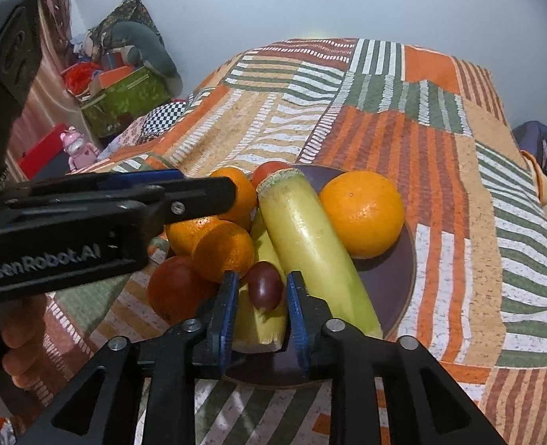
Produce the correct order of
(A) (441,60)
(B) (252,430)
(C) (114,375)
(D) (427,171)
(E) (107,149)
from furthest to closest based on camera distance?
1. (E) (107,149)
2. (A) (441,60)
3. (D) (427,171)
4. (B) (252,430)
5. (C) (114,375)

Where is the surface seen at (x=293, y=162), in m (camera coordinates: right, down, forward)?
(0.022, -0.064, 0.260)

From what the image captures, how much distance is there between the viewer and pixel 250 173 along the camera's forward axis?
0.814 feet

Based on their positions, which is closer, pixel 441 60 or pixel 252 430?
pixel 252 430

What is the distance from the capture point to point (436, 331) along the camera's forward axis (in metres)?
0.121

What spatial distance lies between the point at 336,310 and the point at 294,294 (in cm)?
3.1

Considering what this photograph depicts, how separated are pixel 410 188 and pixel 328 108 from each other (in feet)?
0.558

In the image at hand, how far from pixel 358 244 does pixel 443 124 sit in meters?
0.263

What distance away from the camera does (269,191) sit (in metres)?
0.145

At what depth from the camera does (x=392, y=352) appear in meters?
0.066

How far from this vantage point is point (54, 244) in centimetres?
3.9

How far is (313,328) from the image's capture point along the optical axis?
78 millimetres

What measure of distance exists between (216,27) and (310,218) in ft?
4.551

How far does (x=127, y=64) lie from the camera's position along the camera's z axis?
103.1cm

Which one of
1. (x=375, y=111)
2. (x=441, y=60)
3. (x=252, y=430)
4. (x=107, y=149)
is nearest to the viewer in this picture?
(x=252, y=430)

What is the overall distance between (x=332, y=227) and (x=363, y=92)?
291mm

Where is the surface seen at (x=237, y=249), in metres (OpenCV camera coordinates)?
(-0.020, 0.015, 0.133)

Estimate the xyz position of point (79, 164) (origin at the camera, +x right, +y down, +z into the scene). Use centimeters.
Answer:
(-72.7, -21.8, 69.1)

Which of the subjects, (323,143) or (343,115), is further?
(343,115)

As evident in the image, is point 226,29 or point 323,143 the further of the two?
point 226,29

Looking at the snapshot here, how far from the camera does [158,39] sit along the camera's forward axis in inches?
40.68

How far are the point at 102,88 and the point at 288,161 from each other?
1.330 meters

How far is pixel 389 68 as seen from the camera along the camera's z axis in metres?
0.344
